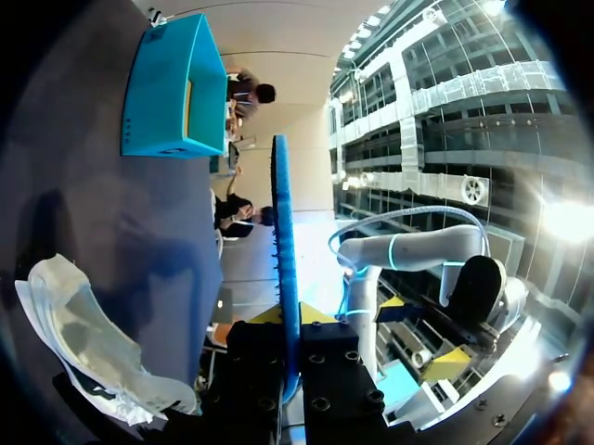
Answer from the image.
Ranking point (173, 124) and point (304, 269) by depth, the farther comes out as point (304, 269).
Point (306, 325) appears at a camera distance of 8 cm.
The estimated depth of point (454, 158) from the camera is 266 cm.
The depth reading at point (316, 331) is 8 cm.
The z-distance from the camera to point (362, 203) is 605 cm.
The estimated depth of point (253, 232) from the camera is 220 cm.
